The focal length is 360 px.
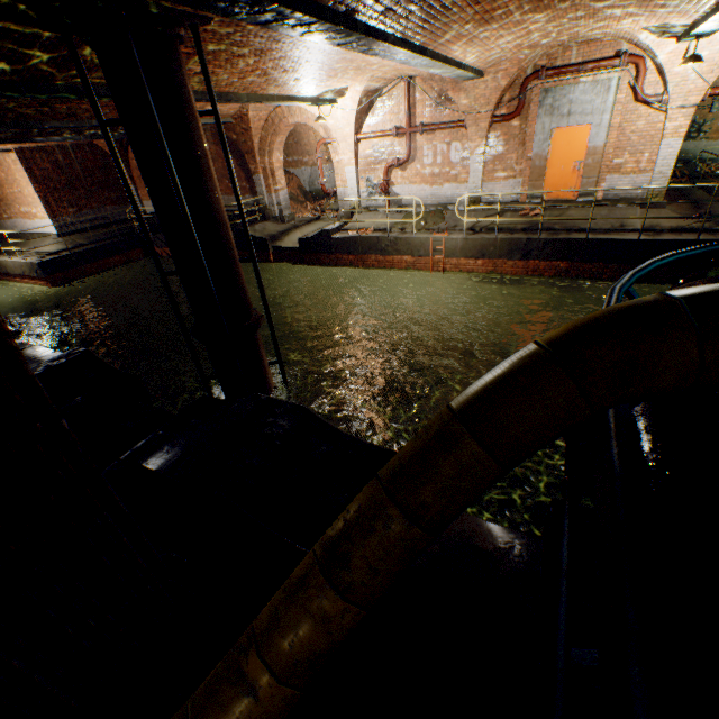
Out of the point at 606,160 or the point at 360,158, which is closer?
the point at 606,160

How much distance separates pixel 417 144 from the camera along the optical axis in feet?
43.6

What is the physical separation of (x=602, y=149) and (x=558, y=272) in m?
3.86

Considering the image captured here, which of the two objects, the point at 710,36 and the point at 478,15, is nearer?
the point at 478,15

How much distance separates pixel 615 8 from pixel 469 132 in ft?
18.2

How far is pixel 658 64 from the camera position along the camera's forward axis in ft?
30.6

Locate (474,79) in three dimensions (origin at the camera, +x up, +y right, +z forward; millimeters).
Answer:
(8187, 3363, 10500)

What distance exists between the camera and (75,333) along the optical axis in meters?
18.0

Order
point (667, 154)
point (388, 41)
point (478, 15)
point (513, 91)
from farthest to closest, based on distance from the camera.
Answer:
point (513, 91) > point (667, 154) > point (478, 15) > point (388, 41)

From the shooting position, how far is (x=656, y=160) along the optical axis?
1047cm

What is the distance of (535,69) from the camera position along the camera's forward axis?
35.4ft

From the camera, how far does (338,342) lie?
53.7 feet

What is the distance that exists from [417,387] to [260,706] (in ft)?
40.4

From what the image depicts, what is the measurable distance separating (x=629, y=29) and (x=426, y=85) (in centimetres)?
580

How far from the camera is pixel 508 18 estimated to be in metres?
6.45

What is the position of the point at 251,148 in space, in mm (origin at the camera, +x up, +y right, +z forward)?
(9412, -4844, 16062)

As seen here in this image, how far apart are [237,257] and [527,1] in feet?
20.7

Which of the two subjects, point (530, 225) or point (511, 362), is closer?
point (511, 362)

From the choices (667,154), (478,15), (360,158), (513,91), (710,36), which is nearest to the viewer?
(478,15)

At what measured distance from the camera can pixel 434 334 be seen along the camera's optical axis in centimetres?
1444

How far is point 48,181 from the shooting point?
17672 mm

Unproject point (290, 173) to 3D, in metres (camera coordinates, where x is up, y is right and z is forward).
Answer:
(11.17, -4.15, 21.59)

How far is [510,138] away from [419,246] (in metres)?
4.47
